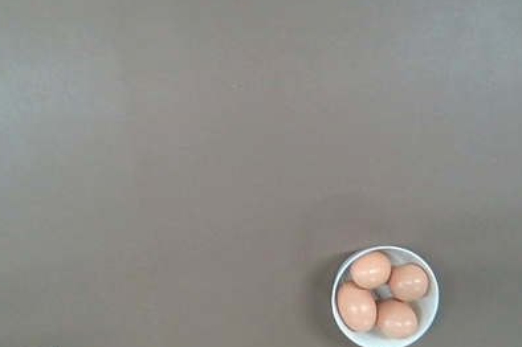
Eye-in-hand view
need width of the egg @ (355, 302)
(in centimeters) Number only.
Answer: 4.2
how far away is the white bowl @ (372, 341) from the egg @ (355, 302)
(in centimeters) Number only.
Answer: 4.8
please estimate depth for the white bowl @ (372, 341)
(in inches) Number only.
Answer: 22.2
